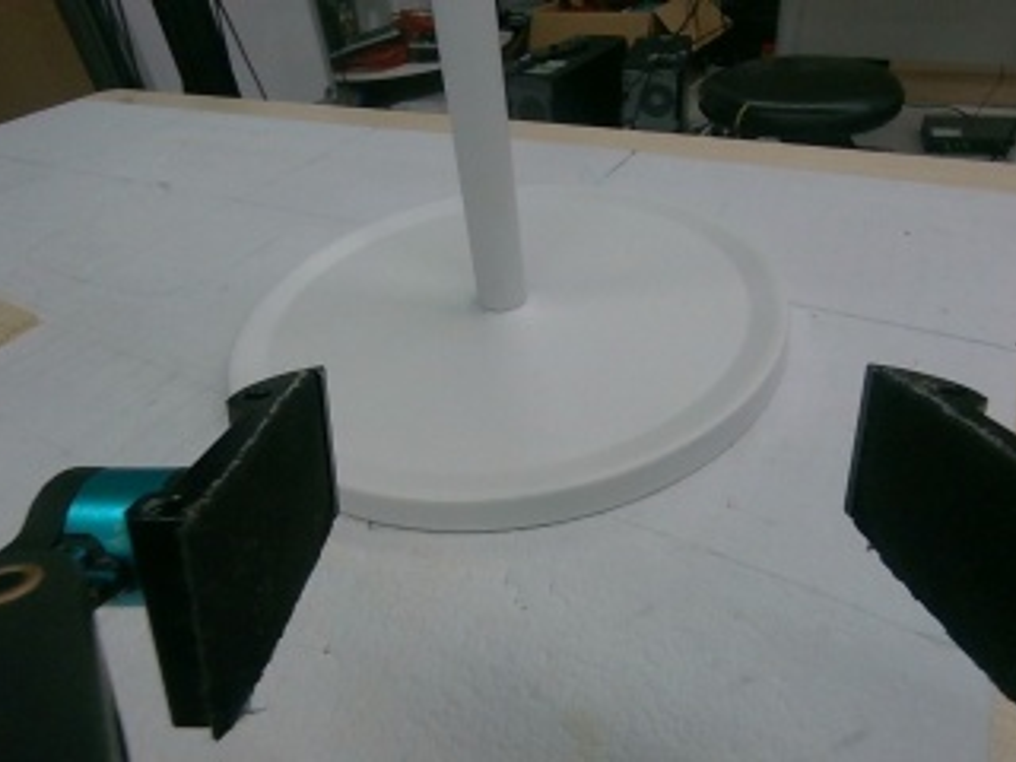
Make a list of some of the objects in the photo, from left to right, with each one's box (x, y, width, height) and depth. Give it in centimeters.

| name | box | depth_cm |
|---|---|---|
| white round stand | [232, 187, 555, 343] | 23.5 |
| white pole | [435, 0, 92, 311] | 20.5 |
| black stool | [698, 57, 207, 89] | 104.5 |

